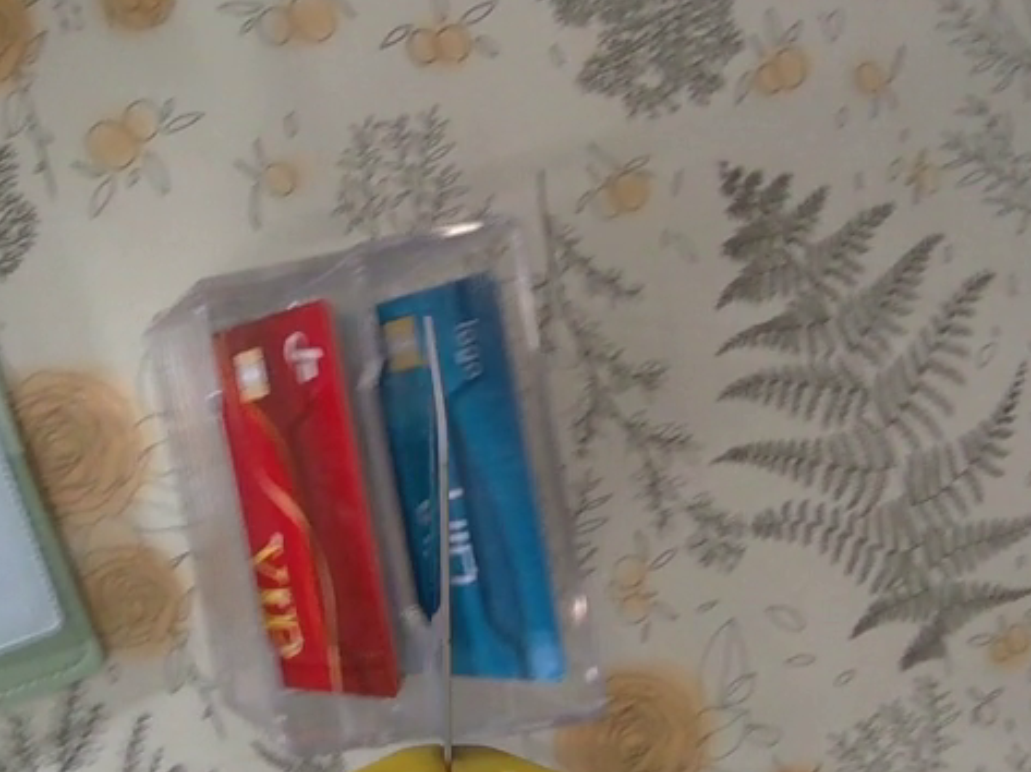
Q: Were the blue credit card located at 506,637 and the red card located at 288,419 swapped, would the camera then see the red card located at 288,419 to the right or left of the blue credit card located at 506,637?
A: Right
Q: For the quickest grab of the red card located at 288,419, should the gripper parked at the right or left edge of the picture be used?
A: Left
